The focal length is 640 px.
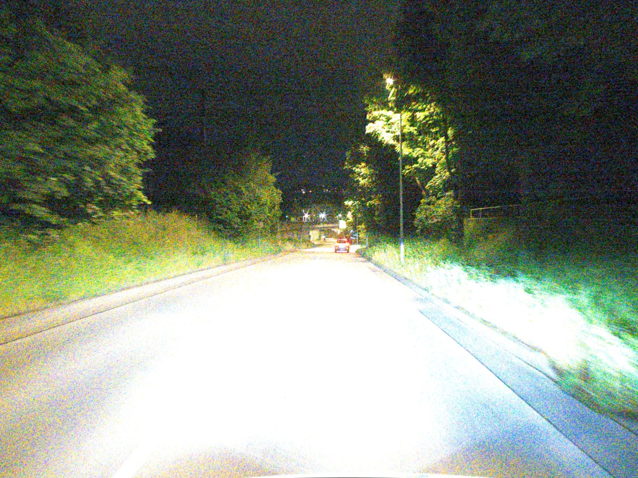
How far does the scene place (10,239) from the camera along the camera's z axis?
1547 cm

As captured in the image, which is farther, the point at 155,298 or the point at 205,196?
the point at 205,196

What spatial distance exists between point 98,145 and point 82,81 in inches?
54.7

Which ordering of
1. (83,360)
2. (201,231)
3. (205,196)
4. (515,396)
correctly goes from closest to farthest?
(515,396), (83,360), (201,231), (205,196)

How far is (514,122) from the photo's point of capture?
1608 centimetres

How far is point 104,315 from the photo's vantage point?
1260cm

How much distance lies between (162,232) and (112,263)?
1082 cm

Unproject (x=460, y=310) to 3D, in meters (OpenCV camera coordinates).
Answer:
(2.74, 1.33, 12.35)

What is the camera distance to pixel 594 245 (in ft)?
40.1

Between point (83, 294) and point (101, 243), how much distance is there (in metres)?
7.85

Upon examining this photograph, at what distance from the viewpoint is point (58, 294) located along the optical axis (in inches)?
485

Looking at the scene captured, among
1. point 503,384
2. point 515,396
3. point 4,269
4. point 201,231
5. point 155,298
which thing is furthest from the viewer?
point 201,231

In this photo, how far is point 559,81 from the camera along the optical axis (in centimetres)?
1457

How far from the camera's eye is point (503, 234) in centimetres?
2107

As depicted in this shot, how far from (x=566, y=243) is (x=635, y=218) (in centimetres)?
206

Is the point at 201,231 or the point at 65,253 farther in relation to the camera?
the point at 201,231

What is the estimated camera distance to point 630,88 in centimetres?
1990

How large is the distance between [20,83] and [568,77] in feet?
38.8

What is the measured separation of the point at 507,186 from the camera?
133ft

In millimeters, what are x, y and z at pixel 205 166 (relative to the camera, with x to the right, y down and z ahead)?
(-8082, -4900, 46107)

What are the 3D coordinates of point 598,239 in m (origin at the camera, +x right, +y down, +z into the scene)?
(5.71, 0.02, 12.96)

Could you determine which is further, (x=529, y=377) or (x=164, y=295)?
(x=164, y=295)

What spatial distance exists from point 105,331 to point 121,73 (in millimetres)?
7721
